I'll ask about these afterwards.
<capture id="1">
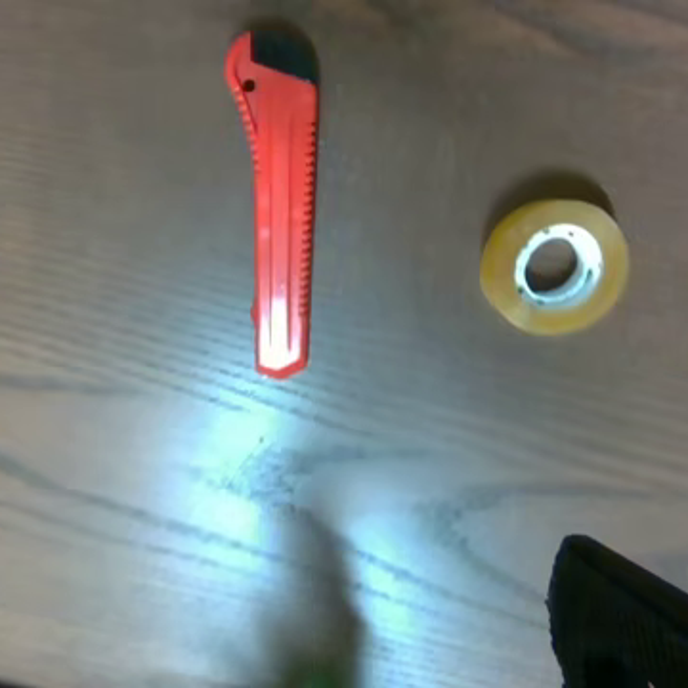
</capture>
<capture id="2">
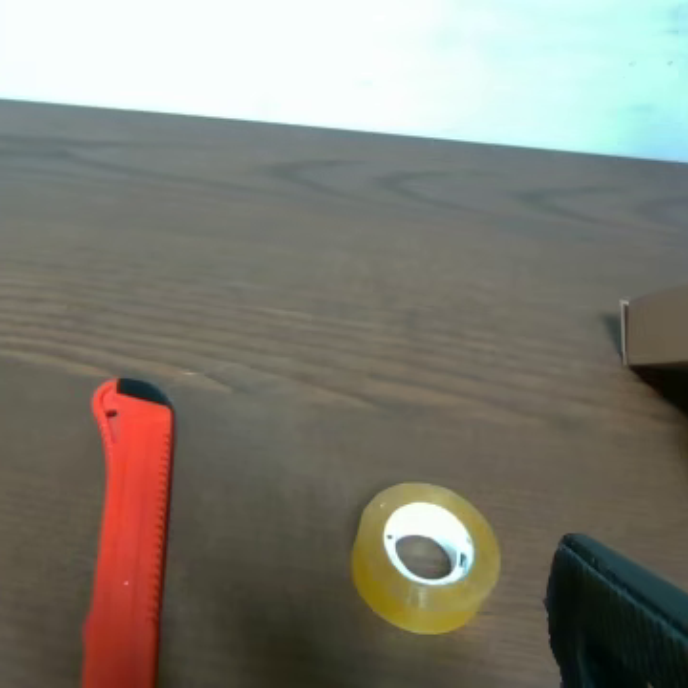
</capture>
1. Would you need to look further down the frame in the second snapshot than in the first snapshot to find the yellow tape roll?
yes
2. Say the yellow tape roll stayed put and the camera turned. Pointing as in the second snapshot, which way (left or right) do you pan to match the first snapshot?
left
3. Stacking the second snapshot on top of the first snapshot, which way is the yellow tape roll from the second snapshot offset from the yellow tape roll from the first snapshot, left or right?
left
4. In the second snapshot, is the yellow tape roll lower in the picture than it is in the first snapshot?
yes
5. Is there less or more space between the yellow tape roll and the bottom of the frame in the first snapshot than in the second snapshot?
more
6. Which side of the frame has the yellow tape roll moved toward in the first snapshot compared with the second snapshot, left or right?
right
